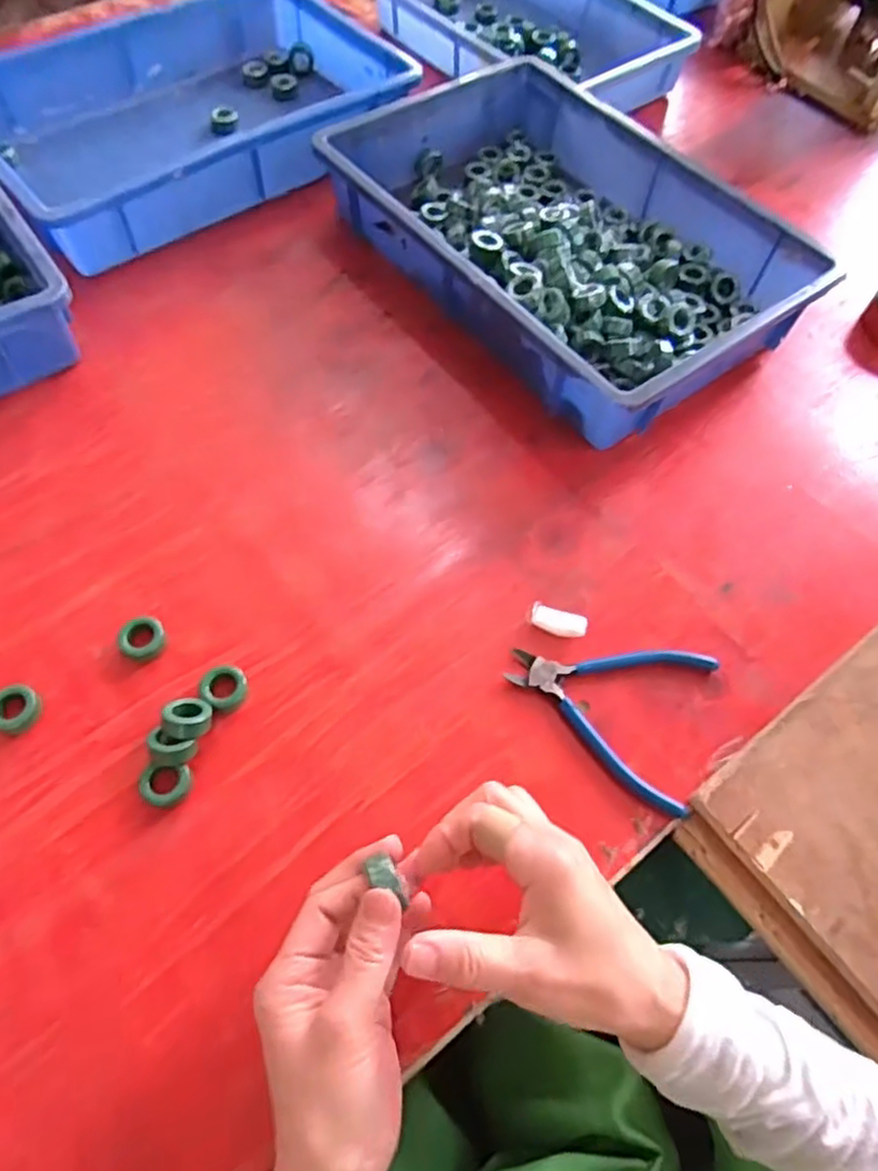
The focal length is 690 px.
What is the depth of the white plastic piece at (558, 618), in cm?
50.6
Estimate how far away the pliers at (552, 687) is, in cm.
48.8
